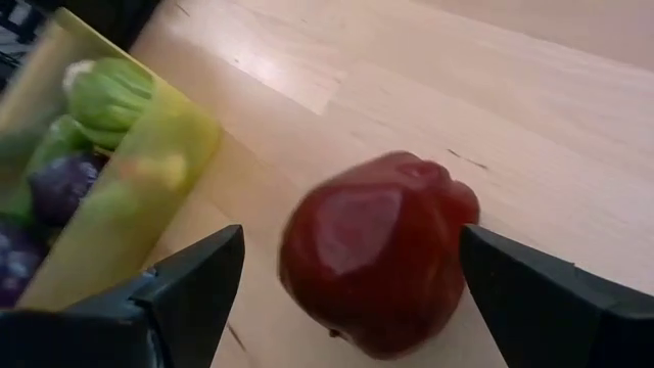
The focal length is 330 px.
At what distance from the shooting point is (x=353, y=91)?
0.212 m

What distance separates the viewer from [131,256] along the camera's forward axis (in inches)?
9.49

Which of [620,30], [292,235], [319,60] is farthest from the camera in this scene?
[319,60]

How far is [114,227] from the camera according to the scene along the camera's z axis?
219 millimetres

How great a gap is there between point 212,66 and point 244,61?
0.036 meters

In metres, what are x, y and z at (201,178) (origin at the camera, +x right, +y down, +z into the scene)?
(-0.094, -0.005, 0.253)

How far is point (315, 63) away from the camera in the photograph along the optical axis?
23.1 centimetres

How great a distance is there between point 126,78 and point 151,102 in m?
0.066

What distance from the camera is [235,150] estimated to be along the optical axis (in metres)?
0.245

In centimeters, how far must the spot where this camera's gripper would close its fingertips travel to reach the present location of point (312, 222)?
2.1

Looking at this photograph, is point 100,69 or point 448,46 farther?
point 100,69

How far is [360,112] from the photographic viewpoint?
20.6 centimetres

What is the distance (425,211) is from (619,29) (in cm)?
13.7

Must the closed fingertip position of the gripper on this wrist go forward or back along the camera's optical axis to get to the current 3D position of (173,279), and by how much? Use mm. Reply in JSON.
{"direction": "back", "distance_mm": 40}

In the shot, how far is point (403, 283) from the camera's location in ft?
0.361

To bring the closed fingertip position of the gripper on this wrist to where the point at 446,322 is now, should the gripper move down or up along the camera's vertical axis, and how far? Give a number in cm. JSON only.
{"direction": "down", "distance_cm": 3.3}

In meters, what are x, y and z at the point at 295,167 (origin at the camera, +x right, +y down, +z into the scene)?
(-0.019, -0.012, 0.217)

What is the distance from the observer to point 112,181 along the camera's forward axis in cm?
20.2

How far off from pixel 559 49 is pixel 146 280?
0.201 metres

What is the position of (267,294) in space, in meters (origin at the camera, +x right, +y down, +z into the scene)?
(-0.035, 0.067, 0.203)

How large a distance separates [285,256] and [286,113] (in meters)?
0.130

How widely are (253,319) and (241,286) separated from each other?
5.17 inches

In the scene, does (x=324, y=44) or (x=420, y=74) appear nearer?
(x=420, y=74)

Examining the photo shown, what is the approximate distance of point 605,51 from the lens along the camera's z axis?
0.508 ft

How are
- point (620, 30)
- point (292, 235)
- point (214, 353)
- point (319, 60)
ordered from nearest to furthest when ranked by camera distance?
point (214, 353)
point (292, 235)
point (620, 30)
point (319, 60)

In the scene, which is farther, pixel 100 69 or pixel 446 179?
pixel 100 69

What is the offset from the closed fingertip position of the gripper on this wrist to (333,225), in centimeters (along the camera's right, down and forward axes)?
(-0.7, -0.4, 1.0)
